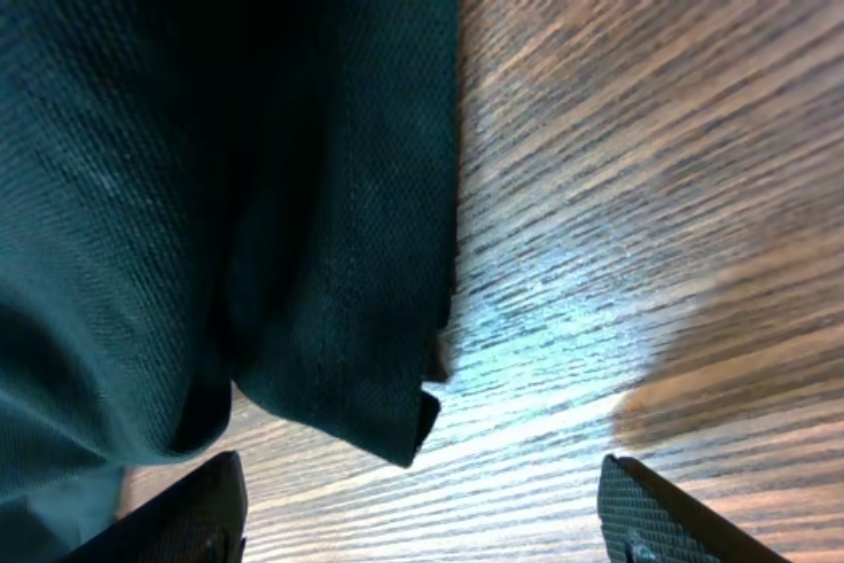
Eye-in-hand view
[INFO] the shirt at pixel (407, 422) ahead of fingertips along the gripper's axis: 1 cm
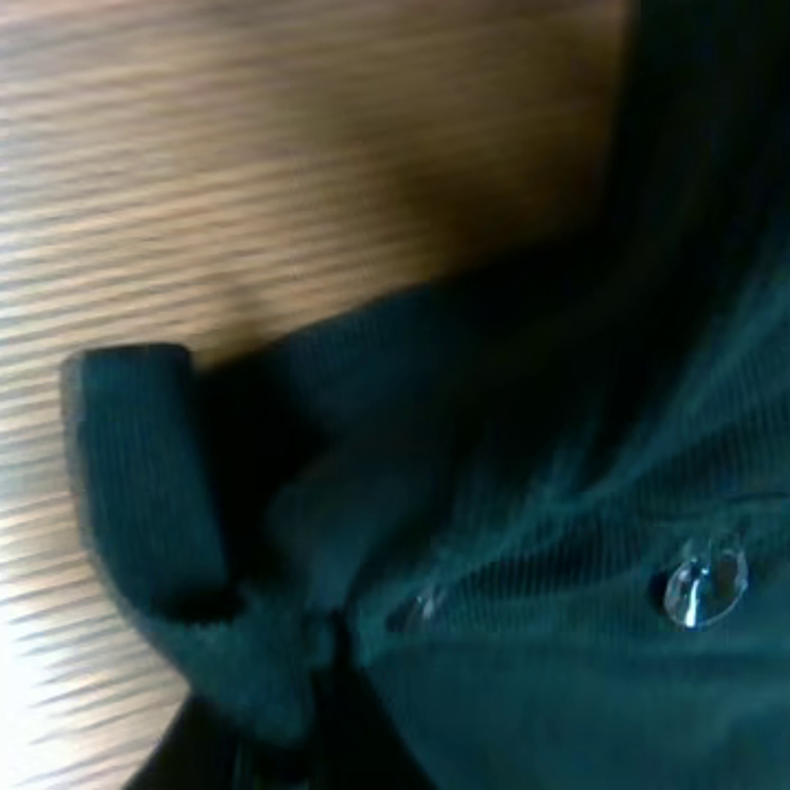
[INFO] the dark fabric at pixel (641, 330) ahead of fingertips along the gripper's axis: 3 cm
